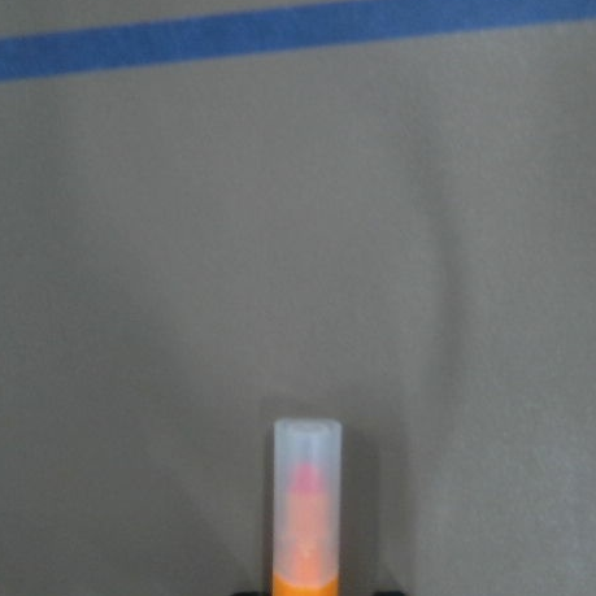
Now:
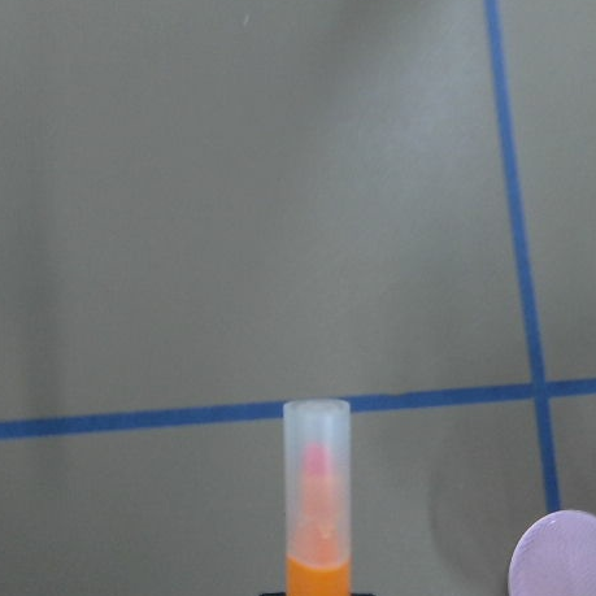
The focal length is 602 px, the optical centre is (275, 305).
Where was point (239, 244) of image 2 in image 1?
out of view
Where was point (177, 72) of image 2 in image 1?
out of view
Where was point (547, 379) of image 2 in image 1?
out of view
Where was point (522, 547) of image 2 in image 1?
out of view
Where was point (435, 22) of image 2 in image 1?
out of view
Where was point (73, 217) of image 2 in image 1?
out of view
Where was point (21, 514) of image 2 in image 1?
out of view
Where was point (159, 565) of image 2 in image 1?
[102, 394]
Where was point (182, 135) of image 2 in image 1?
out of view
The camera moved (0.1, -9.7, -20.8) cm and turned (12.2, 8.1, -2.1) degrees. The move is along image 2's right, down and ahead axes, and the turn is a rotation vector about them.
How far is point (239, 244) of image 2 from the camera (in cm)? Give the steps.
Same point in image 1: out of view, so can't triangulate
Estimated depth ≈ 37.4 cm
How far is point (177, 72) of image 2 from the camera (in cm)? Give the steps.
Same point in image 1: out of view, so can't triangulate
Estimated depth ≈ 38.4 cm
